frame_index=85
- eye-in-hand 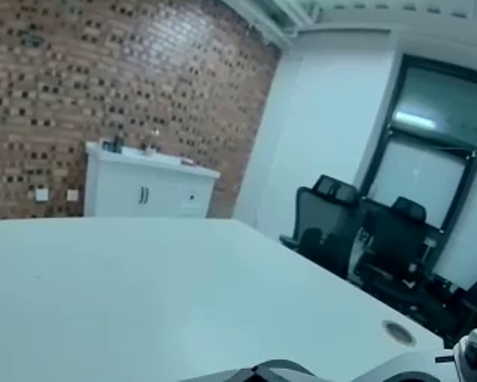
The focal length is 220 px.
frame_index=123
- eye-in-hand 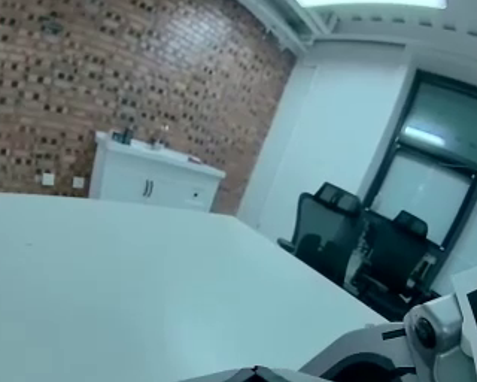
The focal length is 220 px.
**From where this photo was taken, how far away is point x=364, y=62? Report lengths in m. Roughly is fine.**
2.1m

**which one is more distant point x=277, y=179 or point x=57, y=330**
Point x=277, y=179

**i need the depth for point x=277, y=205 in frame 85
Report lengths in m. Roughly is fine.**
2.5m

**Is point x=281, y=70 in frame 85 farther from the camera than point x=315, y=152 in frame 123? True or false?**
True

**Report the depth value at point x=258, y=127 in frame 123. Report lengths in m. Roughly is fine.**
2.7m

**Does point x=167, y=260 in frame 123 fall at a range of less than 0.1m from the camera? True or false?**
False

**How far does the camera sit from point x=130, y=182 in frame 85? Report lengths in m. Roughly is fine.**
1.5m

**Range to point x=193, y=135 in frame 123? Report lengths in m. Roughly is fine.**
2.2m

